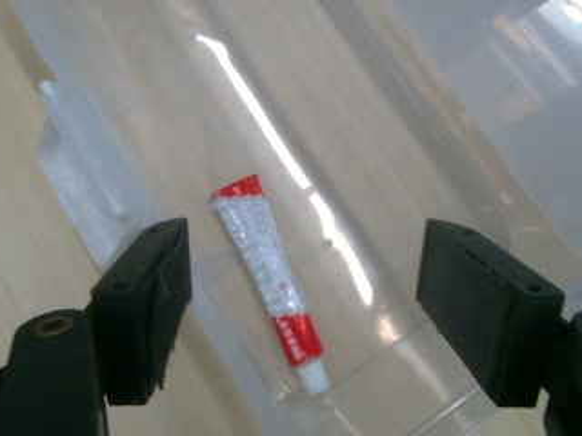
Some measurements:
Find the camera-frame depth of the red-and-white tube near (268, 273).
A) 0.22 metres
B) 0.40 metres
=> A) 0.22 metres
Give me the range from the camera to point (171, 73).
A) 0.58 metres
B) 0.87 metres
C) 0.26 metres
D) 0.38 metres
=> C) 0.26 metres
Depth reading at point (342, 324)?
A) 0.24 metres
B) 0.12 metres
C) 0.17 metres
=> A) 0.24 metres
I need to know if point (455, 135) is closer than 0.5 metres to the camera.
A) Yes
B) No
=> A) Yes
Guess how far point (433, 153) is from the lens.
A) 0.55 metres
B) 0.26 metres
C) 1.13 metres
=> B) 0.26 metres
